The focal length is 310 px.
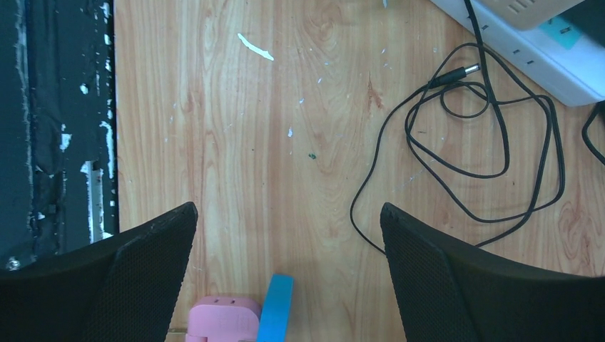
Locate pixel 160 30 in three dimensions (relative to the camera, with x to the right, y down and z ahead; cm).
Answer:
(-10.8, -10.9, 23.8)

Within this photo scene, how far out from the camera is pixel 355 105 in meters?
0.240

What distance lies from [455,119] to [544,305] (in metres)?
0.216

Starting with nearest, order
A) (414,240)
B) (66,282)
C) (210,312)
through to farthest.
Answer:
(66,282)
(414,240)
(210,312)

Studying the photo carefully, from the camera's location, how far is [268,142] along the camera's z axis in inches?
9.50

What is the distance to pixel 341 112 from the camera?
0.240 m

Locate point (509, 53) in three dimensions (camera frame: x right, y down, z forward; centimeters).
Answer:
(15.7, -8.7, 22.7)

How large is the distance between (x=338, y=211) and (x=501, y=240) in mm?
133

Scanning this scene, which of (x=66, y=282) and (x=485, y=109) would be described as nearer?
(x=66, y=282)

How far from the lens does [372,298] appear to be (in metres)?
0.246

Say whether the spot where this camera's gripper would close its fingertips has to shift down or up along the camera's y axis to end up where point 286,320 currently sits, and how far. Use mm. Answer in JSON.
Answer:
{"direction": "down", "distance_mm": 72}

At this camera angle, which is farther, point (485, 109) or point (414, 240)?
point (485, 109)

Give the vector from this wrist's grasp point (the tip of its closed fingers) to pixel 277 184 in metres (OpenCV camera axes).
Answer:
(-0.011, -0.007, 0.093)

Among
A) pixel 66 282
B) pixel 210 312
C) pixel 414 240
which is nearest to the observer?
pixel 66 282

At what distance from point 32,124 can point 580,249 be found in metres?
0.446

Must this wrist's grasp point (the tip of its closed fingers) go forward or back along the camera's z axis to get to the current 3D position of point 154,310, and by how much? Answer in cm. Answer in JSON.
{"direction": "back", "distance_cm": 4.2}

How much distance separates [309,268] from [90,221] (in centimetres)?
17.9

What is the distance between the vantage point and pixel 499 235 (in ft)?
0.799

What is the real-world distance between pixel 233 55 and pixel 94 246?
0.605ft

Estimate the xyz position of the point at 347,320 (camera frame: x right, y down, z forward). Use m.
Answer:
(0.039, 0.122, 0.247)

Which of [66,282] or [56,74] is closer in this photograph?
[66,282]

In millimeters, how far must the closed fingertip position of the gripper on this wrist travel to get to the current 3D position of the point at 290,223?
97

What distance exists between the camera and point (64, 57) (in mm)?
239

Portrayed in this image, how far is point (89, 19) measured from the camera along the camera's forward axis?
0.780 feet

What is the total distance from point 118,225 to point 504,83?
12.82 inches

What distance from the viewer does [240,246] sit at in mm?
244

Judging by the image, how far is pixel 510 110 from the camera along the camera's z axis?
0.240 metres
